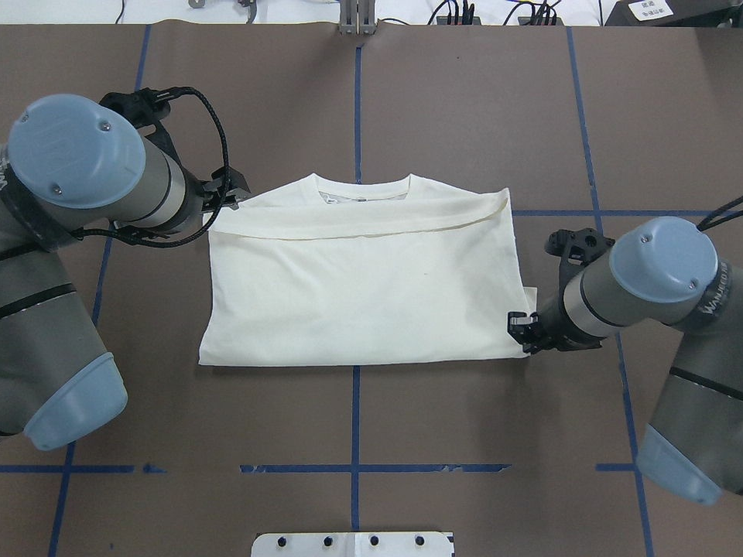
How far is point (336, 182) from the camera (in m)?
0.914
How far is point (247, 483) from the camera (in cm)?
75.0
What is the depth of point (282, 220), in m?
0.878
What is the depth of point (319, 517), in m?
0.735
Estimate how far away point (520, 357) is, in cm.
81.5
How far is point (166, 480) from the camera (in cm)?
74.6
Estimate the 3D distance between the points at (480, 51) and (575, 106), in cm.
20.7
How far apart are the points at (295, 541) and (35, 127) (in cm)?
58.0
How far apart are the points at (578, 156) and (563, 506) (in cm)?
56.8
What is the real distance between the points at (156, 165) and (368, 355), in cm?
44.6
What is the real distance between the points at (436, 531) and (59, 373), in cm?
52.5
